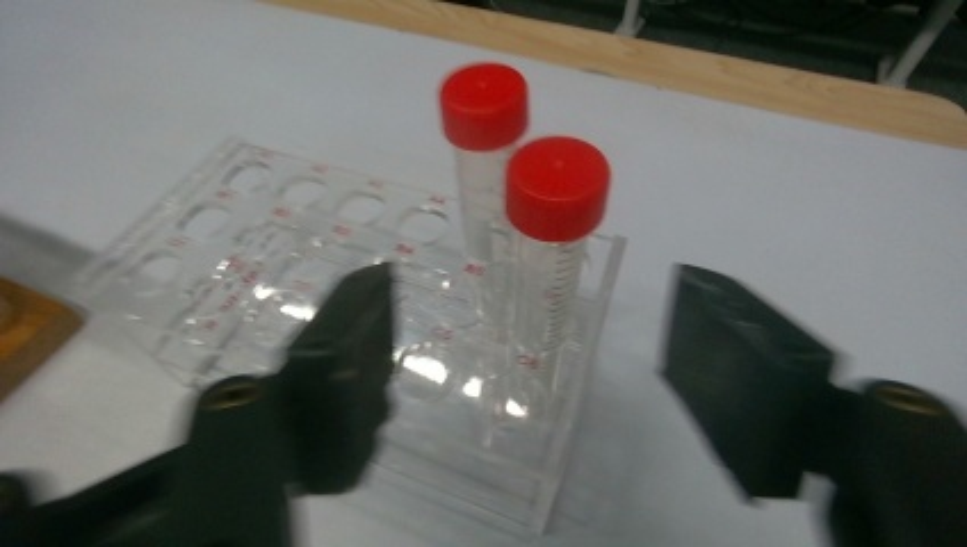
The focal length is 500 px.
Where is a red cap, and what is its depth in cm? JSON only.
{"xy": [484, 90], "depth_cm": 11.1}
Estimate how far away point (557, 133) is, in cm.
30.6
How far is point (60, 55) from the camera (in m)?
0.38
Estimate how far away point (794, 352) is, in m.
0.07
